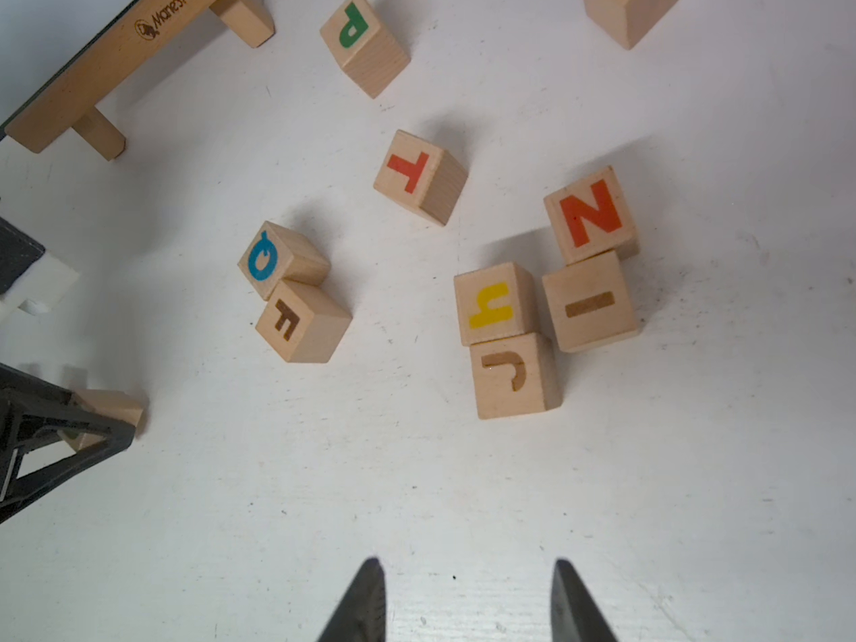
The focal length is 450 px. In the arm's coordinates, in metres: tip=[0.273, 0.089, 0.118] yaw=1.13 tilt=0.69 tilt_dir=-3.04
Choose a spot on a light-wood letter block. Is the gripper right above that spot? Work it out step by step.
Light-wood letter block: pixel (421, 176)
Spot straight below the gripper: (571, 481)
Error right in the image ≈ -0.060 m
Error up in the image ≈ 0.128 m
Image right, in the arm's axes = (cos(yaw), sin(yaw)) = (cos(1.13), sin(1.13)) = (0.427, 0.904)
Image up, in the arm's axes = (-sin(yaw), cos(yaw)) = (-0.904, 0.427)
Move = error right × image right + error up × image up = -0.060 × (0.427, 0.904) + 0.128 × (-0.904, 0.427) = (-0.141, 0.000) m
Goal = tip + move = (0.273, 0.089) + (-0.141, 0.000) = (0.132, 0.089) m
Length of the move = √((-0.141)² + 0.000²) = 0.141 m
Lined up (within 0.02 m)? 0.141 ≥ 0.02, so no
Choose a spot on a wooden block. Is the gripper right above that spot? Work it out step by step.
Wooden block: pixel (372, 58)
Spot straight below the gripper: (571, 481)
Error right in the image ≈ -0.097 m
Error up in the image ≈ 0.198 m
Image right, in the arm's axes = (cos(yaw), sin(yaw)) = (cos(1.13), sin(1.13)) = (0.427, 0.904)
Image up, in the arm's axes = (-sin(yaw), cos(yaw)) = (-0.904, 0.427)
Move = error right × image right + error up × image up = -0.097 × (0.427, 0.904) + 0.198 × (-0.904, 0.427) = (-0.220, -0.003) m
Goal = tip + move = (0.273, 0.089) + (-0.220, -0.003) = (0.053, 0.086) m
Length of the move = √((-0.220)² + (-0.003)²) = 0.220 m
Lined up (within 0.02 m)? 0.220 ≥ 0.02, so no
